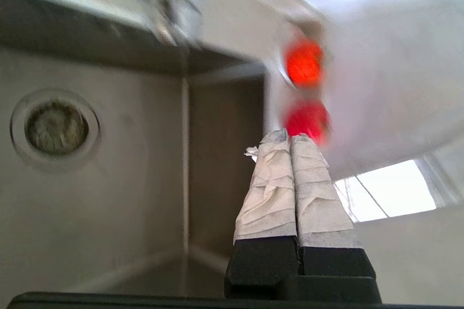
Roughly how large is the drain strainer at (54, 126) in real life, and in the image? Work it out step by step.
Real size ≈ 12.1 cm
Edges: (54, 89), (54, 167)
Apparent size = 167 - 89 = 78 px
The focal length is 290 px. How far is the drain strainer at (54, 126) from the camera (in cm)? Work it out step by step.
Depth = focal length · real size / apparent size = 290 · 12.1 / 78 = 45.0 cm
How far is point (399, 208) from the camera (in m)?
0.513
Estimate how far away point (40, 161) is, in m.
0.428
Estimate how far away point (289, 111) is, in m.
0.543
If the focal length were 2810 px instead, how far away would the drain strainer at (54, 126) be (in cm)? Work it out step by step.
Depth = focal length · real size / apparent size = 2810 · 12.1 / 78 = 435.9 cm
